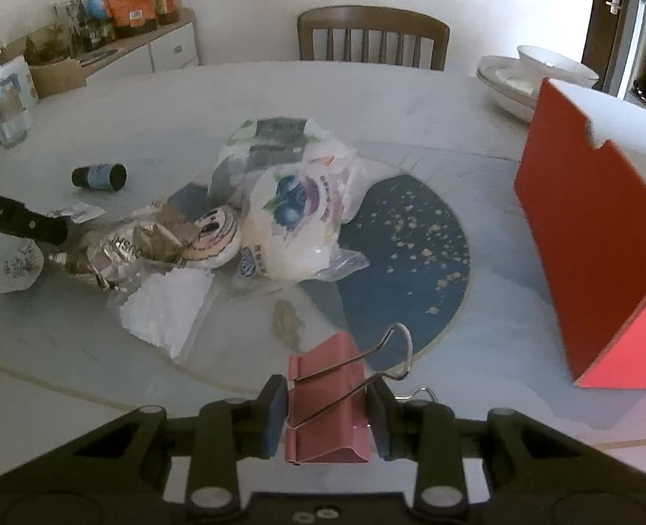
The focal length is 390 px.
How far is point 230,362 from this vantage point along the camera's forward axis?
0.201m

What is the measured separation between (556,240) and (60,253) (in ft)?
1.121

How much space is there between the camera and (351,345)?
14.7cm

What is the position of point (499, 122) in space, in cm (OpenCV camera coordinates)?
(21.7, -17.7, 42.8)

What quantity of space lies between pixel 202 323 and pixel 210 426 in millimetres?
146

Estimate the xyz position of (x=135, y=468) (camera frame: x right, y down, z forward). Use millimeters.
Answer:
(-35, 37, 59)

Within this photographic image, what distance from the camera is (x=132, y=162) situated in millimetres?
372

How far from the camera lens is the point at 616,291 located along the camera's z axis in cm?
15.0

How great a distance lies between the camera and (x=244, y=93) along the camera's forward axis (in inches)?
19.35

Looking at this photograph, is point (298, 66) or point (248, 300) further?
point (298, 66)

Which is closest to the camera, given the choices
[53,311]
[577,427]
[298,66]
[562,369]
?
[577,427]

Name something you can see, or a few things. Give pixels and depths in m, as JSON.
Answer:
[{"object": "red box", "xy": [615, 261], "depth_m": 0.155}, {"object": "round blue mat", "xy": [405, 245], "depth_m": 0.265}, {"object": "pink binder clip", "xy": [329, 403], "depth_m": 0.129}]

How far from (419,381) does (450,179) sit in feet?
0.665

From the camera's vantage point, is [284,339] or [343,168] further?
[343,168]

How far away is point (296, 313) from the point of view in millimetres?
224

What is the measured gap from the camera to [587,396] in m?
0.175

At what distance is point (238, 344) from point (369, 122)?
0.983 ft

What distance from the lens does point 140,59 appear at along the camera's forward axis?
852mm
